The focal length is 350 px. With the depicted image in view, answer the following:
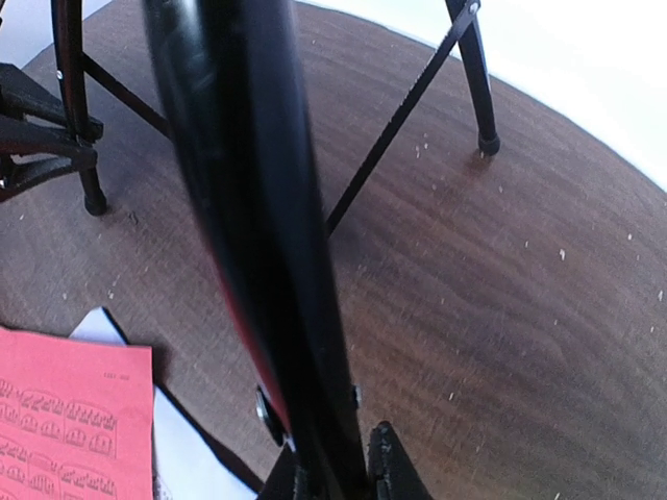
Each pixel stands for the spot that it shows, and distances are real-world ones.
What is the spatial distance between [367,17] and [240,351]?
0.392m

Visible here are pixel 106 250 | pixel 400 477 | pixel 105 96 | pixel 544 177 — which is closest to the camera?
pixel 400 477

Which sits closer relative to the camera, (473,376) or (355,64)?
(473,376)

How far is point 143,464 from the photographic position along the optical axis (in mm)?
165

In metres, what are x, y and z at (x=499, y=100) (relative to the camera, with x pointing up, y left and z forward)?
(0.143, -0.156, 0.299)

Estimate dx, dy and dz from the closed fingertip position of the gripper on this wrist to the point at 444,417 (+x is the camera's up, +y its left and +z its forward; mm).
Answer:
(-45, -60, 93)

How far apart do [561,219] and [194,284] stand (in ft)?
0.910

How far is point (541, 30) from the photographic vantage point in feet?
0.869

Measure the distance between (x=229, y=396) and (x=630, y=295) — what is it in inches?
11.90

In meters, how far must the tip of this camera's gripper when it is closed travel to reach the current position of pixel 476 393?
0.133

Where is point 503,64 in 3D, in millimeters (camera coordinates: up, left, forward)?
(200, -179, 320)

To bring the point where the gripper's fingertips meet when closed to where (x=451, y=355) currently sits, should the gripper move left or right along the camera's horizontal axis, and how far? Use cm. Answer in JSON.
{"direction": "right", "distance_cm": 6.7}

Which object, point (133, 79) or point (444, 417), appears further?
point (133, 79)

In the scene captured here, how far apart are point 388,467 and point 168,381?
0.581ft

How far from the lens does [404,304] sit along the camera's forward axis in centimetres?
21.5

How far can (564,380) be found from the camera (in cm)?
19.1

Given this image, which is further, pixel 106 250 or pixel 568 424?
pixel 106 250

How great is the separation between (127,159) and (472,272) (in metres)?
0.294

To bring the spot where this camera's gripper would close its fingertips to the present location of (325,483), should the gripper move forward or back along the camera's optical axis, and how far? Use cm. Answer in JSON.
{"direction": "back", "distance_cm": 3.0}

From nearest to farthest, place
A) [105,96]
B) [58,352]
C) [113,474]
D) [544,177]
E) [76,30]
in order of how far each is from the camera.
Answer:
[76,30]
[113,474]
[58,352]
[544,177]
[105,96]

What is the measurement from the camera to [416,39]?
0.342 meters

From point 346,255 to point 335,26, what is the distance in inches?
11.18

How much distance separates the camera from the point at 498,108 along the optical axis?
0.963ft

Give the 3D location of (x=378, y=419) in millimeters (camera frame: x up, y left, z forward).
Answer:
(-98, -23, 186)

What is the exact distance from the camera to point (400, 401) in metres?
0.190

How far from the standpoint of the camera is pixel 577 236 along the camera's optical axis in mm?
236

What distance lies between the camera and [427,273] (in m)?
0.224
